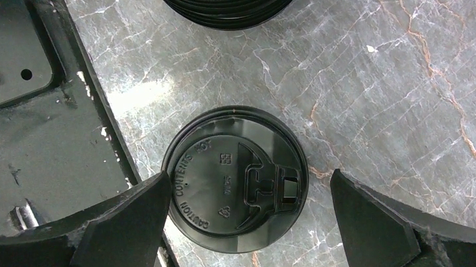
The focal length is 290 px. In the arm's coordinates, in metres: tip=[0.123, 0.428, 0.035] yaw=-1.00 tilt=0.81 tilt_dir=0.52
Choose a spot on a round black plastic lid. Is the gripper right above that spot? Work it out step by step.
Round black plastic lid: pixel (236, 163)
Spot straight below the gripper: (249, 176)
Error right in the image ≈ -0.007 m
Error up in the image ≈ 0.007 m
Image right, in the arm's axes = (cos(yaw), sin(yaw)) = (cos(-1.00), sin(-1.00)) = (0.540, -0.841)
Image up, in the arm's axes = (-sin(yaw), cos(yaw)) = (0.841, 0.540)
Move = error right × image right + error up × image up = -0.007 × (0.540, -0.841) + 0.007 × (0.841, 0.540) = (0.002, 0.010) m
Goal = tip + move = (0.123, 0.428) + (0.002, 0.010) = (0.125, 0.438) m
Length of the move = √(0.002² + 0.010²) = 0.010 m
Lined up (within 0.02 m)? 0.010 < 0.02, so yes
